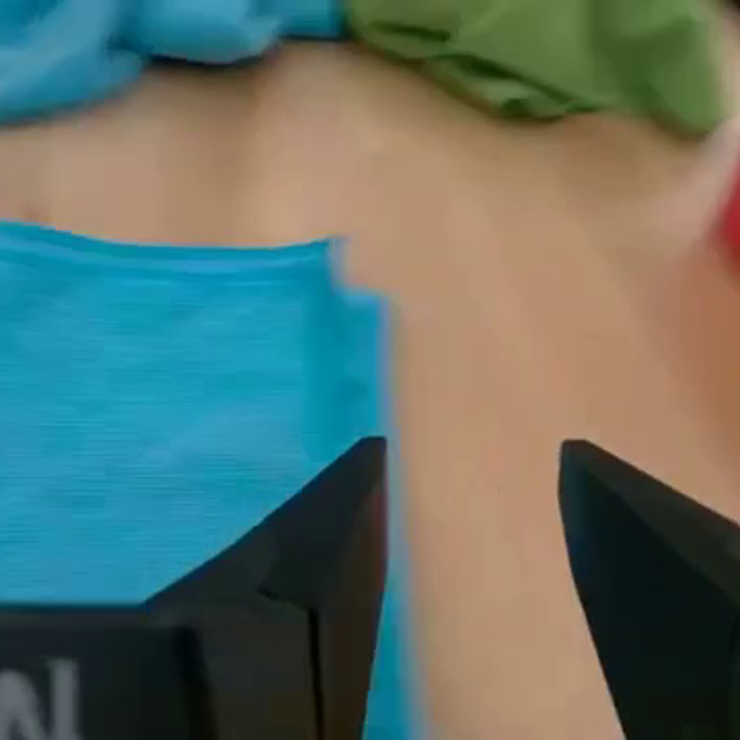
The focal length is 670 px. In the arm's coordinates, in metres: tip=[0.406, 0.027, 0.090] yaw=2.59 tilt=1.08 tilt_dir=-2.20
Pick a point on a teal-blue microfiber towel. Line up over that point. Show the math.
Teal-blue microfiber towel: at (128, 387)
Spot straight below the gripper: (387, 663)
Error right in the image: about -0.090 m
Error up in the image: about 0.084 m
Image right, in the arm's axes = (cos(yaw), sin(yaw)) = (cos(2.59), sin(2.59)) = (-0.852, 0.524)
Image up, in the arm's axes = (-sin(yaw), cos(yaw)) = (-0.524, -0.852)
Move = error right * image right + error up * image up = -0.090 * (-0.852, 0.524) + 0.084 * (-0.524, -0.852) = (0.033, -0.119) m
Goal = tip + move = (0.406, 0.027) + (0.033, -0.119) = (0.439, -0.092) m
Length of the move = sqrt(0.033^2 + (-0.119)^2) = 0.123 m
Lined up already (within 0.02 m)? 0.123 >= 0.02, so no
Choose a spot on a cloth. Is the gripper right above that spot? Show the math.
Cloth: at (558, 58)
Spot straight below the gripper: (387, 663)
Error right in the image: about 0.085 m
Error up in the image: about 0.305 m
Image right, in the arm's axes = (cos(yaw), sin(yaw)) = (cos(2.59), sin(2.59)) = (-0.852, 0.524)
Image up, in the arm's axes = (-sin(yaw), cos(yaw)) = (-0.524, -0.852)
Move = error right * image right + error up * image up = 0.085 * (-0.852, 0.524) + 0.305 * (-0.524, -0.852) = (-0.232, -0.215) m
Goal = tip + move = (0.406, 0.027) + (-0.232, -0.215) = (0.174, -0.188) m
Length of the move = sqrt((-0.232)^2 + (-0.215)^2) = 0.316 m
Lined up (within 0.02 m)? 0.316 >= 0.02, so no
